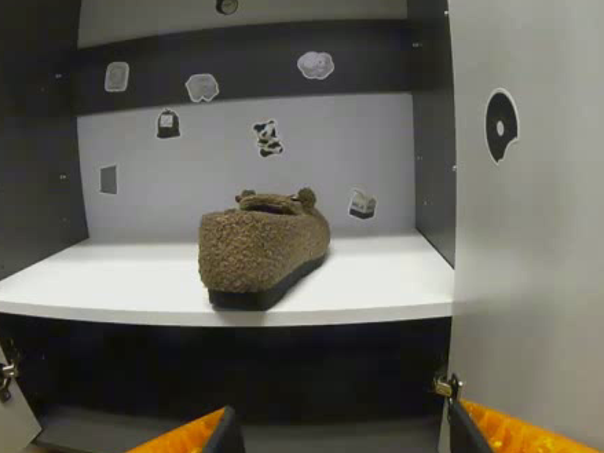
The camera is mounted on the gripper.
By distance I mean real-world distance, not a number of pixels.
| measured distance the spot at (158, 424) to the spot at (185, 90) | 507 mm |
| point-to-point distance the spot at (511, 238)–the spot at (2, 423) | 533 mm |
| point-to-point distance the spot at (380, 212)–the spot at (491, 68) | 406 mm |
| the spot at (511, 238) vs the spot at (2, 423) nearer camera | The spot at (511, 238) |
| the spot at (491, 68) z distance from camera | 232 mm |
| the spot at (185, 90) range from camera | 593 mm |
| greater camera distance (the spot at (131, 99), the spot at (158, 424)) | The spot at (131, 99) |
| range to the spot at (380, 212) | 629 mm |
